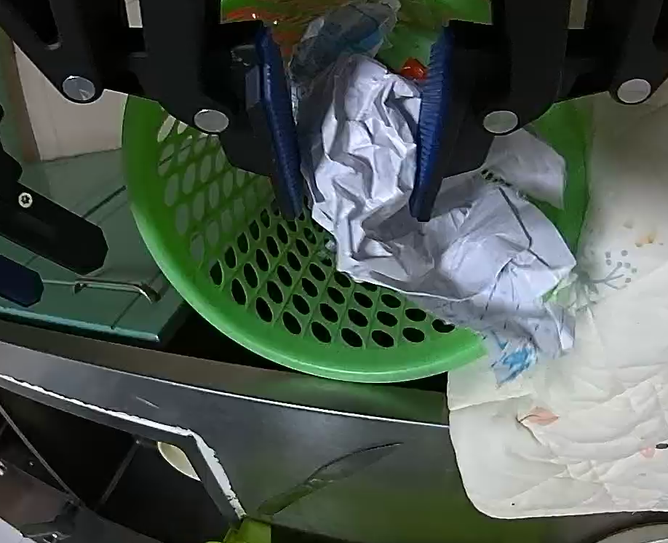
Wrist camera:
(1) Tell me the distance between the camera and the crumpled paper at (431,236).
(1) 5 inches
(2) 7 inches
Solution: 1
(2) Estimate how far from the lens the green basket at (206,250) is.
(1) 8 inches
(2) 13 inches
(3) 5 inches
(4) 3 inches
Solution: 2
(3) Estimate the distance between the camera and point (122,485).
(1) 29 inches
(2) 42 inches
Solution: 1
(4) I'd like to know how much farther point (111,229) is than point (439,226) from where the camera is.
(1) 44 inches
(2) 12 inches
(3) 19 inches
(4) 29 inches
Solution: 3
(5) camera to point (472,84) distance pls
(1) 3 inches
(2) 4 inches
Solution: 1
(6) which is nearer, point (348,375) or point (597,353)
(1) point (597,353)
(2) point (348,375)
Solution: 1
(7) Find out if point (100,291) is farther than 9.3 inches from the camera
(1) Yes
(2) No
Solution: 1
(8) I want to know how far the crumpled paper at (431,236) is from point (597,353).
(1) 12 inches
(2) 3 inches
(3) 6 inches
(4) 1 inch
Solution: 3
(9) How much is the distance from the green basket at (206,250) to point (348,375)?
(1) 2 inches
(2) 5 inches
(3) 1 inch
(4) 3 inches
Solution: 2
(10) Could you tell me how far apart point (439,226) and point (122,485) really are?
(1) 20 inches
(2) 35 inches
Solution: 2
